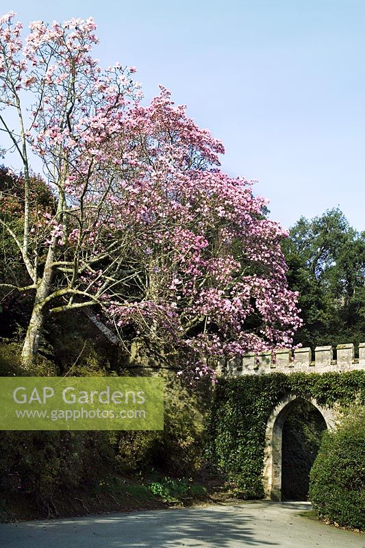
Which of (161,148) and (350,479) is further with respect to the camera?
(161,148)

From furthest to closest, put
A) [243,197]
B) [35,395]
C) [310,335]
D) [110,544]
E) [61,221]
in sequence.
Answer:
1. [310,335]
2. [243,197]
3. [61,221]
4. [35,395]
5. [110,544]

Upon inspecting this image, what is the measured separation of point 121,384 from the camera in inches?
659

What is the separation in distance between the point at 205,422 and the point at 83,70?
11.2 meters

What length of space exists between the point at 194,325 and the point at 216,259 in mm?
2188

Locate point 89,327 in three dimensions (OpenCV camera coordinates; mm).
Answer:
(-2849, 1624, 18844)

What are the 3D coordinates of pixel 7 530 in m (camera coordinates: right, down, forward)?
(-2.86, 4.18, 10.03)

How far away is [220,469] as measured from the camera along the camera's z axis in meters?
18.6

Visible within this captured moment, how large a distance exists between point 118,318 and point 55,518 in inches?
266

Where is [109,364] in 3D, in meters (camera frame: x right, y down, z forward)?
(-2.08, 2.59, 17.61)

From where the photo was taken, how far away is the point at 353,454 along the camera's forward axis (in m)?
13.2

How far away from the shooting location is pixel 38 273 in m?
18.3

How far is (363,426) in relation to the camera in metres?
13.8

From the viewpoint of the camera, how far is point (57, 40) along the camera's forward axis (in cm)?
1384

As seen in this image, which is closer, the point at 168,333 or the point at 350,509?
the point at 350,509

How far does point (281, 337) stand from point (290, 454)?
3.88 meters

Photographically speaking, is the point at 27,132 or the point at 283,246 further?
the point at 283,246

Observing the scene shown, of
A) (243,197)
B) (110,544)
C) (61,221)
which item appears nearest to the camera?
(110,544)

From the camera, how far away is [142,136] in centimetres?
1995

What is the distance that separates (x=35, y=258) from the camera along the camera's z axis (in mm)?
14977

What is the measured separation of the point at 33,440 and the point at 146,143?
11.2m

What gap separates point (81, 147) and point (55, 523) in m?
7.63

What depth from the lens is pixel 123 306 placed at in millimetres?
14445
